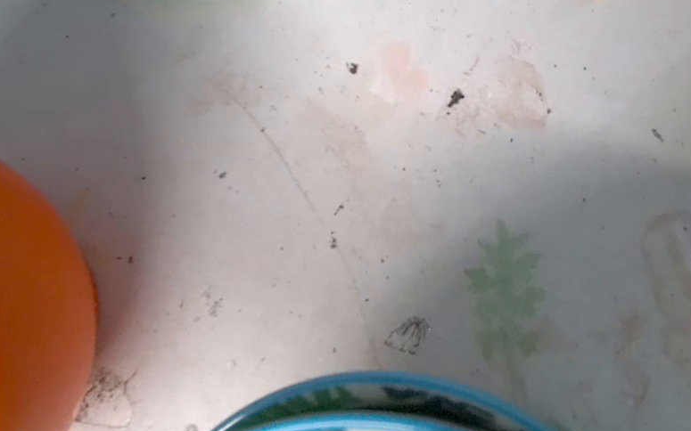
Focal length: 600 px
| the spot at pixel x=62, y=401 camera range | 17.9cm |
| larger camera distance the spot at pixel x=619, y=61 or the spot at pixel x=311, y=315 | the spot at pixel x=311, y=315 |
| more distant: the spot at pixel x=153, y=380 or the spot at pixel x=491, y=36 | the spot at pixel x=153, y=380 |
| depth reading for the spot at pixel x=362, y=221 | 18.2cm |
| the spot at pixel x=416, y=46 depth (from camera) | 17.1cm |
